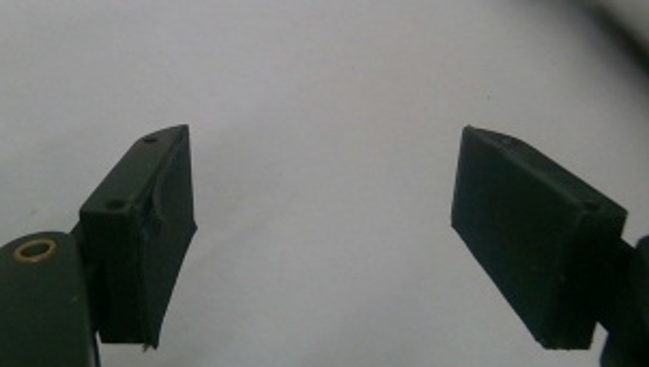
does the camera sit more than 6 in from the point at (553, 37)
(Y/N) Y
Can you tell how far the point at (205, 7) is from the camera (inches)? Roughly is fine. 8 in
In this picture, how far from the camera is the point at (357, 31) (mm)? 244 mm
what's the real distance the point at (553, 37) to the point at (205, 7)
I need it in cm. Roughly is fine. 25 cm
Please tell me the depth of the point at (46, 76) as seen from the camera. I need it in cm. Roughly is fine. 16 cm
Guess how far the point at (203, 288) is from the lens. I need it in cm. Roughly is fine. 15 cm
